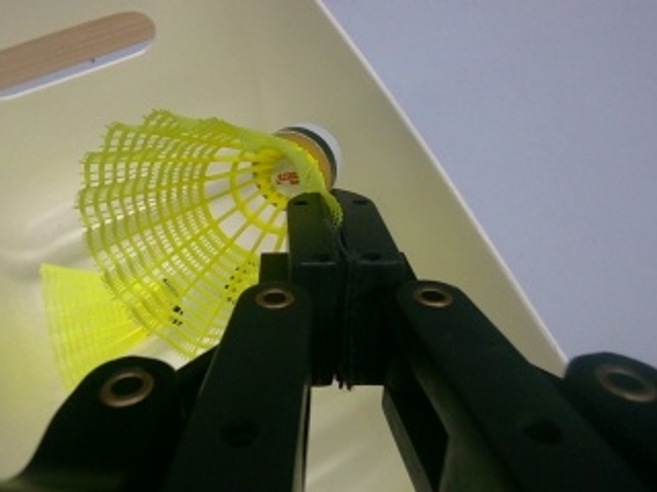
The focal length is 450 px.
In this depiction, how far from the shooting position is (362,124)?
1.061 feet

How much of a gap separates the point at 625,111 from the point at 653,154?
0.041 metres

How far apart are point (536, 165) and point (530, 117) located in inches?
1.65

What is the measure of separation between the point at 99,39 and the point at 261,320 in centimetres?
19.2

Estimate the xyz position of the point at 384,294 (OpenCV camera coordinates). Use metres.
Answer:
(0.011, 0.009, 0.086)

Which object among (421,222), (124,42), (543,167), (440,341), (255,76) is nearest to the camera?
(440,341)

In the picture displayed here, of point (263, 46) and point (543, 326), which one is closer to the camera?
point (263, 46)

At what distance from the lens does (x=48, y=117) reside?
0.217m

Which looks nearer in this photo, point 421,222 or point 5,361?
point 5,361

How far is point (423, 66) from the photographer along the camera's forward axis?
353 mm

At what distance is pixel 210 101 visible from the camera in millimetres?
267

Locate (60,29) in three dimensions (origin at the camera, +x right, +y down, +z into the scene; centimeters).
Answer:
(-11.8, -9.6, 18.6)

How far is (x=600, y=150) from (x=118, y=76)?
337 millimetres

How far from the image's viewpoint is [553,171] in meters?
0.334

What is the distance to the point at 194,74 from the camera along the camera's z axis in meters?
0.242

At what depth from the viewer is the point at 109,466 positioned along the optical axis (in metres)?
0.048

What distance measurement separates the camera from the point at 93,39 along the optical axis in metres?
0.196
